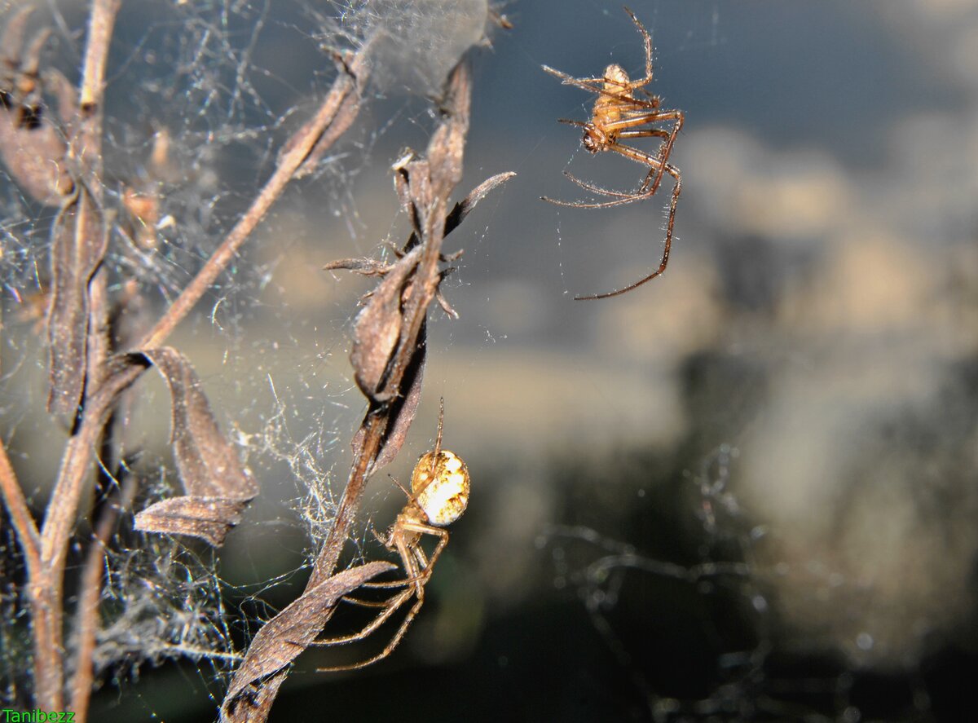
Query: What is the distance between the dried leaf at pixel (72,299) and the spot at (404,287), measured point to point? No need to be exact.
Result: 2 cm
Query: What is the distance between the curled brown leaf at pixel (196,463) and the spot at (381,448), measured point to point? No need to be exact.
Result: 1 cm
Query: What is the distance between the dried plant stem at pixel (117,381) and the spot at (15,313), measured point to point? No need to be exact.
Result: 2 cm
